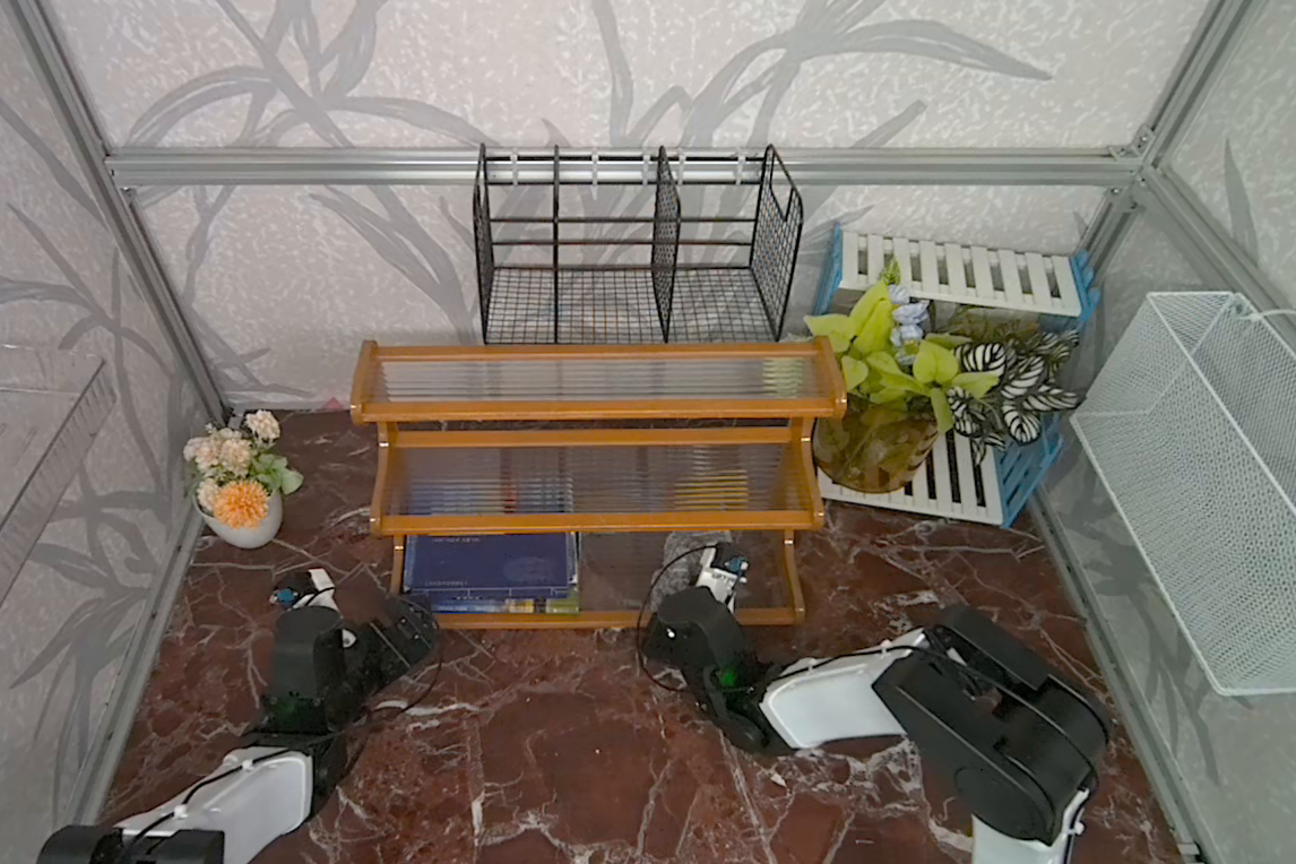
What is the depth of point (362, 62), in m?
0.891
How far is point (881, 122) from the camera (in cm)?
95.1
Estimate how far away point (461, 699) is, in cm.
94.1
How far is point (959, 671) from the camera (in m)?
0.576
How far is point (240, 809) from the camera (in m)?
0.539
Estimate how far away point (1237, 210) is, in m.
0.858
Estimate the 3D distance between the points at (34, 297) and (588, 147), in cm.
62.1
